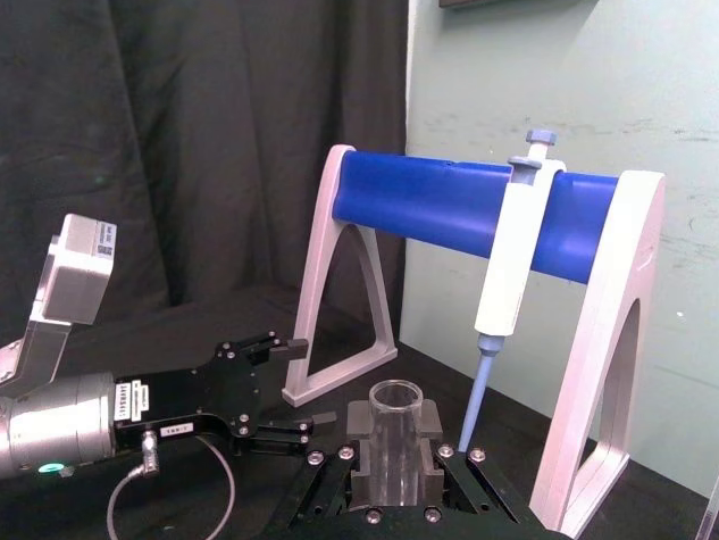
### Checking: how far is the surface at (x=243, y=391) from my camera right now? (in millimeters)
Approximately 333mm

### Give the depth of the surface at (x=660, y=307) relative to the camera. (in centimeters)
Approximately 64.6cm

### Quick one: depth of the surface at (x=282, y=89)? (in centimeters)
Approximately 74.8cm

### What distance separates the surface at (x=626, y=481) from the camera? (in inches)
Approximately 15.7in

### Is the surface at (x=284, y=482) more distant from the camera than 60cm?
No

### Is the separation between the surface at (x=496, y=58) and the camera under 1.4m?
Yes

